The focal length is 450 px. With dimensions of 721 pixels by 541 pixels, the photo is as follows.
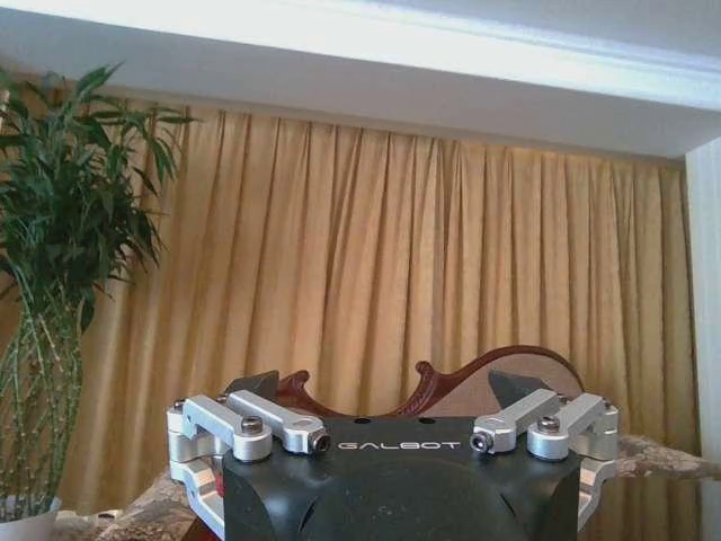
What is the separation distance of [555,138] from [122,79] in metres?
2.371

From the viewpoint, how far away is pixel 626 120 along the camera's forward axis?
2264 millimetres

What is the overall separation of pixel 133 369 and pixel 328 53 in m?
1.874

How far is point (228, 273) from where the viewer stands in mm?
2514

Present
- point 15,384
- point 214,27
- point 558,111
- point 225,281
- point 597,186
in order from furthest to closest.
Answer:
point 597,186, point 225,281, point 558,111, point 214,27, point 15,384

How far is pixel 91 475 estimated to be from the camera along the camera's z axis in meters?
2.250

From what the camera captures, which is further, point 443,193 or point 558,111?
point 443,193

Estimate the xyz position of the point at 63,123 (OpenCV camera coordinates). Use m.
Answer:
(-1.209, -0.620, 1.775)

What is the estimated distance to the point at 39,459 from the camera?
176.4 cm

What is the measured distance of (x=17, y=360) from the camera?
1657mm

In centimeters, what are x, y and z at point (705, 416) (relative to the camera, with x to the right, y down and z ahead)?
(177.6, 72.3, 228.4)

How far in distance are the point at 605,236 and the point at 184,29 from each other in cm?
266.5

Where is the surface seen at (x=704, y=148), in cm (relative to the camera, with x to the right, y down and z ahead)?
(188.6, -71.1, 243.2)

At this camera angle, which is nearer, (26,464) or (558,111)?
(26,464)

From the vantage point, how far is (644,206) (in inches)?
116.81

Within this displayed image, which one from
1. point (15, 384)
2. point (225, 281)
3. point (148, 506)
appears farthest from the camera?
point (225, 281)

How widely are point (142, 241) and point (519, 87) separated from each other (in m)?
1.881

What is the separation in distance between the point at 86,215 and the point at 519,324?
234.2 centimetres

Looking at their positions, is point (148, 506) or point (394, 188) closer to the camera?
point (148, 506)

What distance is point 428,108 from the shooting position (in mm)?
2321

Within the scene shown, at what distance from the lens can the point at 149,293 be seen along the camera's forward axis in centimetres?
243.6

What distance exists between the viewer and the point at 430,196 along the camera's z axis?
271.6 centimetres

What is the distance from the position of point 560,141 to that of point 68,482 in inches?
127.29
